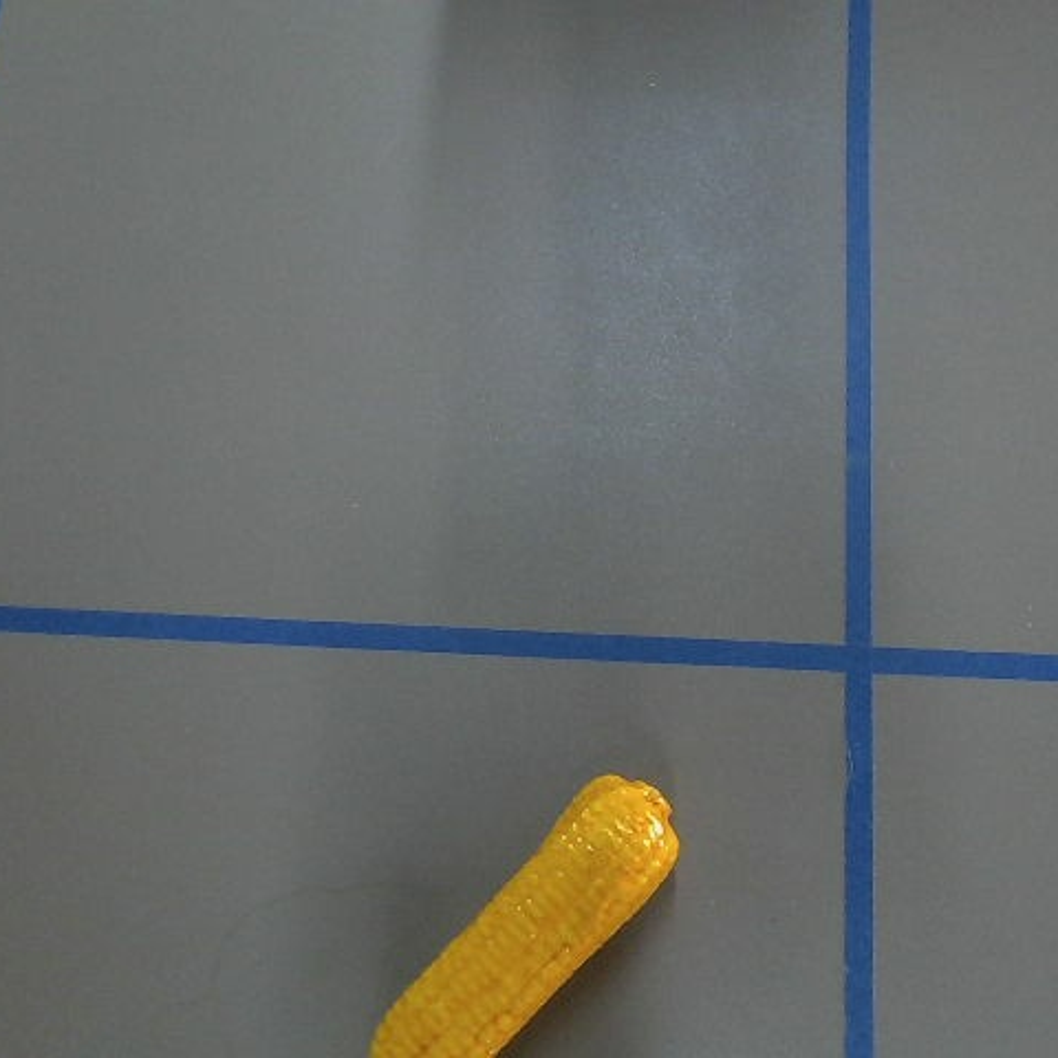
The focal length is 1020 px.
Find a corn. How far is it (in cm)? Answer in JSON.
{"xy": [532, 937], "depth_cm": 32.6}
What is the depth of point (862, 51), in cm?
44.3
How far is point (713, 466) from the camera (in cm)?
40.2
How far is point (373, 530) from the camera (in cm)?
40.1
